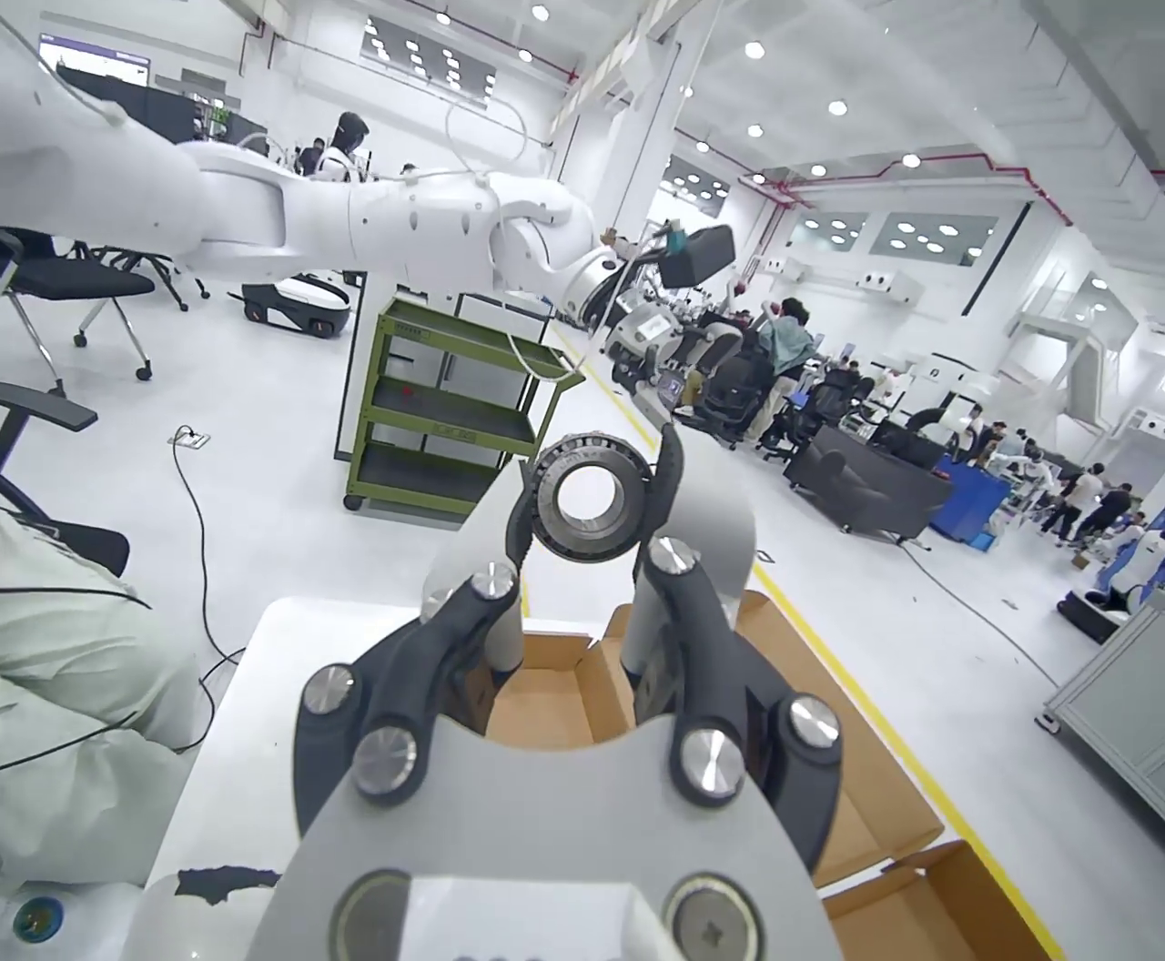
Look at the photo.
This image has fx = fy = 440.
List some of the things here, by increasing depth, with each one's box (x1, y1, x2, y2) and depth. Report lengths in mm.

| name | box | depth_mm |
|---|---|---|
| brown cardboard box | [487, 633, 634, 750] | 580 |
| green utility cart | [343, 298, 584, 516] | 1921 |
| white mobile robot | [230, 274, 351, 339] | 2968 |
| black office chair | [761, 376, 858, 461] | 3757 |
| black office chair | [674, 352, 774, 450] | 3786 |

